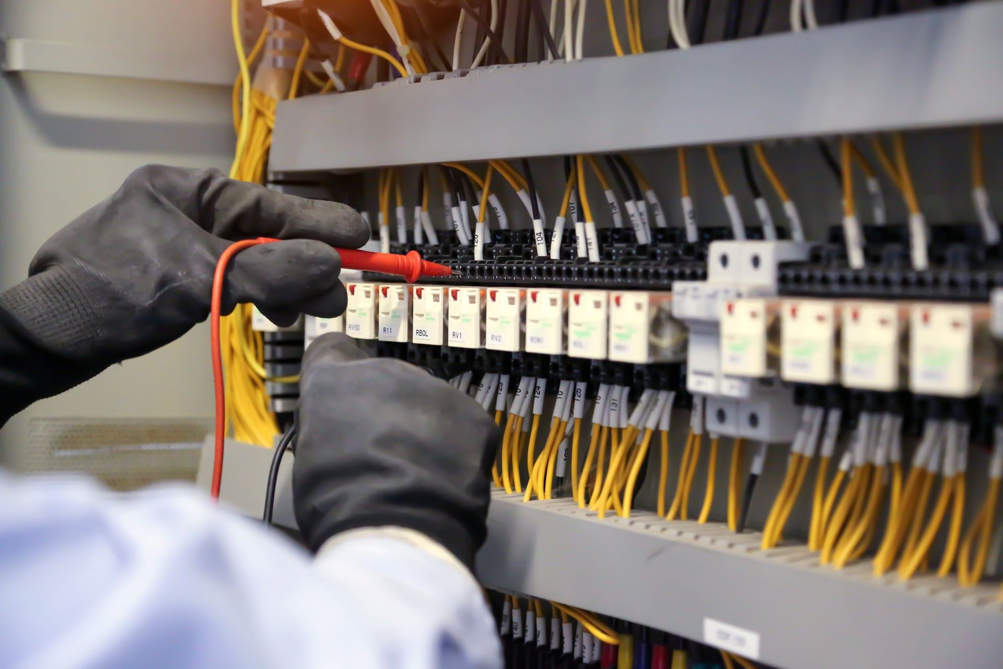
**Question:** Give me the width of the black work glove at x=389, y=449, please. (in cm)
**Answer:** 12.5 centimeters

**Question:** For this image, determine the depth of the black wire at x=275, y=471. (in cm)
**Answer:** 94.7 centimeters

**Question:** If I'm looking through this camera, how far away is the red probe lead wire at x=347, y=263, in cm?
**Answer:** 89.7 centimeters

